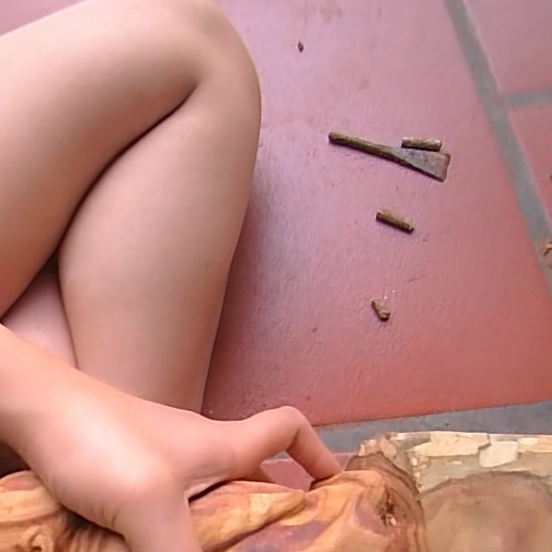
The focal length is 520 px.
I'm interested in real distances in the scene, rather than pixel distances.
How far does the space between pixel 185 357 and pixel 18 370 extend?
10.3 centimetres

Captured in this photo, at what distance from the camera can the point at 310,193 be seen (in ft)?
1.389

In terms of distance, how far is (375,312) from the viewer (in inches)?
14.55

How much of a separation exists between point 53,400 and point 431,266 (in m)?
0.283

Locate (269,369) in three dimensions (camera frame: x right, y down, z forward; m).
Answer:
(-0.005, 0.065, 0.362)

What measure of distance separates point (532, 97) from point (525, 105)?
1.8cm

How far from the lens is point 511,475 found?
0.741ft

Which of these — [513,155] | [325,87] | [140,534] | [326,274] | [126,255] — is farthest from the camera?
[325,87]

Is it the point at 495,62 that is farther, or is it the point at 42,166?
the point at 495,62

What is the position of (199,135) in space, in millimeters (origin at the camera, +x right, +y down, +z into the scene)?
(-44, -81, 300)

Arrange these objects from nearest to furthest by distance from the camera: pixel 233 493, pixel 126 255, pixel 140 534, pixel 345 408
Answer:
pixel 140 534 < pixel 233 493 < pixel 126 255 < pixel 345 408

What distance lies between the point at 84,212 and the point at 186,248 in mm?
61

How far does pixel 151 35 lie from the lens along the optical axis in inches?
11.83

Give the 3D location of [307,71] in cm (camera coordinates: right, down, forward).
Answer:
(3.0, -19.5, 49.9)

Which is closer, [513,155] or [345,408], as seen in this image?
[345,408]

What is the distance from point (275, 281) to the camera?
38.6 cm

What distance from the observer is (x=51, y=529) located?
0.187m

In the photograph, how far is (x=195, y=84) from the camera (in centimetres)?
30.5

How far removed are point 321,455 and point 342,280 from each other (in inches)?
6.22

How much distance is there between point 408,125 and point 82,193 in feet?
0.936

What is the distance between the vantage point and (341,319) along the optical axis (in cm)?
37.2

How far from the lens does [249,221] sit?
416mm
